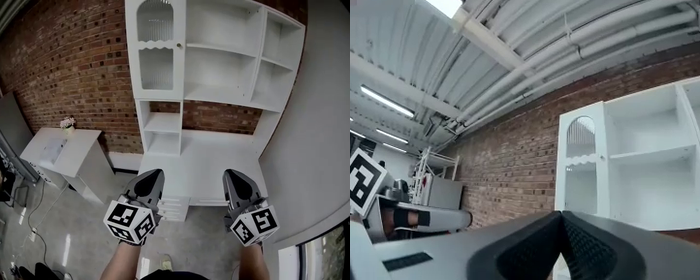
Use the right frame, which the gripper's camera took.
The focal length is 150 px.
From where the camera stands, is the surface at (604, 70) or the surface at (681, 195) closer?
(1) the surface at (681, 195)
(2) the surface at (604, 70)
Answer: (1) the surface at (681, 195)
From where the camera stands, is the surface at (525, 65) or the door near (581, 161) closer?
(1) the surface at (525, 65)
(2) the door near (581, 161)
Answer: (2) the door near (581, 161)
From where the camera stands, is the surface at (444, 148) or the surface at (651, 123) closer?
(1) the surface at (651, 123)
(2) the surface at (444, 148)
Answer: (1) the surface at (651, 123)
